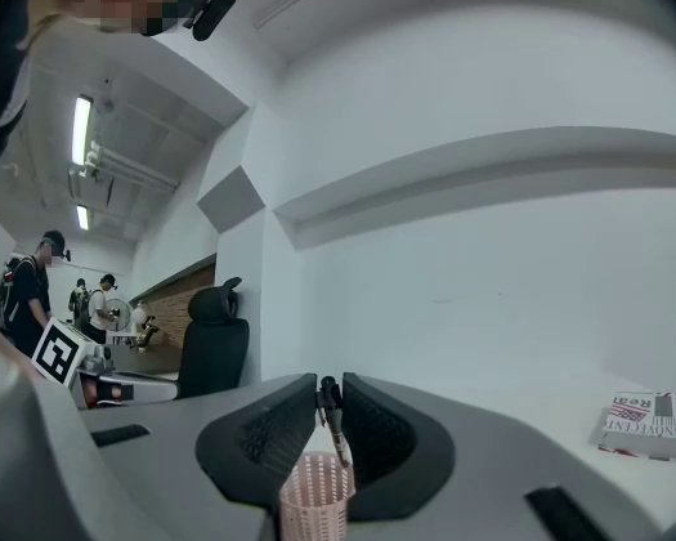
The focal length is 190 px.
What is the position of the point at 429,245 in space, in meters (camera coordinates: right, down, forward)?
(0.308, -0.086, 0.621)

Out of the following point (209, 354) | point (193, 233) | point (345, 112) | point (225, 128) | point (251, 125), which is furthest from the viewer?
point (193, 233)

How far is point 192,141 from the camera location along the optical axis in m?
1.918

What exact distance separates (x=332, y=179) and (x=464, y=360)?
73.9 cm

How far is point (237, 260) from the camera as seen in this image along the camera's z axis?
32.26 inches

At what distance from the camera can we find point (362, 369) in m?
0.647

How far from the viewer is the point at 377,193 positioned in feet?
2.451

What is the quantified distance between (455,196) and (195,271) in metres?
1.827

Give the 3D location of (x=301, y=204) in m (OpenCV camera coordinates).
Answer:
(-0.150, -0.279, 0.789)

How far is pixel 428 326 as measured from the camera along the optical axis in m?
0.575

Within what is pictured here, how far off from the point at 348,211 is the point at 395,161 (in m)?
0.290

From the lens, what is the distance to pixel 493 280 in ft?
1.654

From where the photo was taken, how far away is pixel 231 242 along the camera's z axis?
0.882 m

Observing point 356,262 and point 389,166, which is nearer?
point 389,166

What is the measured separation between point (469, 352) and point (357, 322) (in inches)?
15.20

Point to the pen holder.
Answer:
(314, 506)

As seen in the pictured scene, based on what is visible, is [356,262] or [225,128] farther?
[225,128]

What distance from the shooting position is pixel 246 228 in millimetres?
835
